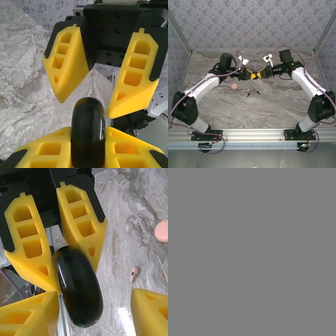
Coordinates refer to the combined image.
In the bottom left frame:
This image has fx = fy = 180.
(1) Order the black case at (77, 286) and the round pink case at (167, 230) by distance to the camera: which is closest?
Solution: black case
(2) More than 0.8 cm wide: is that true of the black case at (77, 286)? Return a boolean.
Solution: True
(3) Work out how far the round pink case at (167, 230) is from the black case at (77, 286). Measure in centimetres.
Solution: 30.5
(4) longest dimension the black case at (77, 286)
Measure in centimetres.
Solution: 4.4
